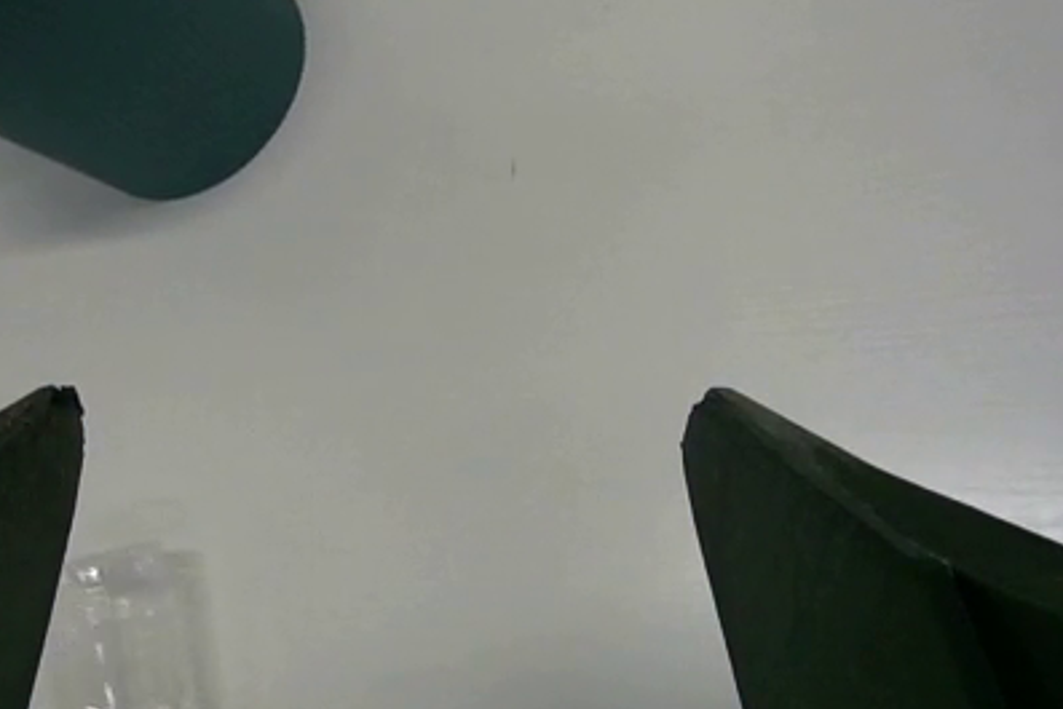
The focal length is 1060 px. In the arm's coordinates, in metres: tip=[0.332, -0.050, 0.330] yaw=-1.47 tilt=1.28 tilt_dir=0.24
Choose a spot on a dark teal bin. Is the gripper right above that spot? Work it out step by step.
Dark teal bin: pixel (100, 17)
Where the gripper would land: (737, 588)
Error right in the image ~ -0.225 m
Error up in the image ~ 0.246 m
Image right, in the arm's axes = (cos(yaw), sin(yaw)) = (cos(-1.47), sin(-1.47)) = (0.101, -0.995)
Image up, in the arm's axes = (-sin(yaw), cos(yaw)) = (0.995, 0.101)
Move = error right * image right + error up * image up = -0.225 * (0.101, -0.995) + 0.246 * (0.995, 0.101) = (0.222, 0.249) m
Goal = tip + move = (0.332, -0.050) + (0.222, 0.249) = (0.554, 0.199) m
Distance to move = sqrt(0.222**2 + 0.249**2) = 0.334 m
Lined up (within 0.02 m)? 0.334 >= 0.02, so no
